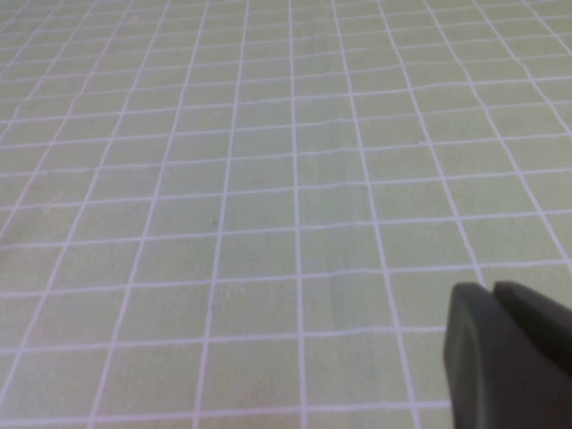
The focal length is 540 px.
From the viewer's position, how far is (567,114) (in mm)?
397

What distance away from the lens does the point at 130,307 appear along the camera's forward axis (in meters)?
0.30

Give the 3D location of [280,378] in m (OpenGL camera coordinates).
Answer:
(-0.002, -0.073, -0.261)

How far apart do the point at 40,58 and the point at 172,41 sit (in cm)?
13.7

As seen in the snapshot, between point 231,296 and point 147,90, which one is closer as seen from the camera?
point 231,296

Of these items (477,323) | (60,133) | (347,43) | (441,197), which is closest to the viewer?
(477,323)

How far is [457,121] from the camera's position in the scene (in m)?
0.40

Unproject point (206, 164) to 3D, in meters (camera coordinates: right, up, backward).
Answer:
(-0.057, 0.046, -0.399)

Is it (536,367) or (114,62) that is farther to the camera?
(114,62)

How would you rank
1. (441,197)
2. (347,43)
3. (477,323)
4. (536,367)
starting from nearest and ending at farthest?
(536,367) < (477,323) < (441,197) < (347,43)

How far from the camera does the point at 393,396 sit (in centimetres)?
24.7

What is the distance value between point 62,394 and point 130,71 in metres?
0.35

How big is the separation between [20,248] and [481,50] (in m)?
0.41

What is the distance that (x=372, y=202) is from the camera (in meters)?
0.35

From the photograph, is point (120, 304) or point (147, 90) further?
point (147, 90)

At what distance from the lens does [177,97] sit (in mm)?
477

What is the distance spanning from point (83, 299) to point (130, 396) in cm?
7.5

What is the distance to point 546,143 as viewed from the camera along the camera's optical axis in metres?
0.37

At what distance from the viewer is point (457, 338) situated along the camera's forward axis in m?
0.11

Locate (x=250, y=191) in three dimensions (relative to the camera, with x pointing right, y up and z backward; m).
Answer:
(-0.023, 0.023, -0.369)

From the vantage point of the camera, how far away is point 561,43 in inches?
18.81

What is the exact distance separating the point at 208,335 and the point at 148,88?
0.952ft

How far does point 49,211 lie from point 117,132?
0.10 meters
